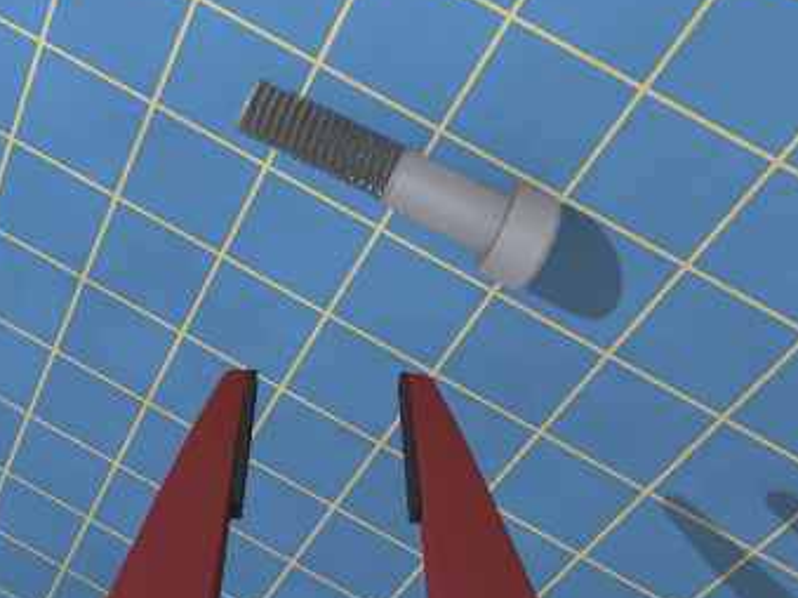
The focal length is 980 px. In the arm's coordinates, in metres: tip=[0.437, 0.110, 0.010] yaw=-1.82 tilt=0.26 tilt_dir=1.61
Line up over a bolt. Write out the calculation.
Bolt: pixel (413, 184)
Spot straight below the gripper: (411, 172)
Offset right in the picture ≈ 0.001 m
Offset up in the picture ≈ -0.002 m
Picture right, in the arm's axes = (cos(yaw), sin(yaw)) = (cos(-1.82), sin(-1.82)) = (-0.247, -0.969)
Picture up, in the arm's axes = (-sin(yaw), cos(yaw)) = (0.969, -0.247)
Move = offset right · picture right + offset up · picture up = 0.001 · (-0.247, -0.969) + (-0.002) · (0.969, -0.247) = (-0.002, 0.000) m
Target = tip + move = (0.437, 0.110) + (-0.002, 0.000) = (0.435, 0.110) m
Distance to move = √((-0.002)² + 0.000²) = 0.002 m
Lined up already (within 0.02 m)? 0.002 < 0.02, so yes
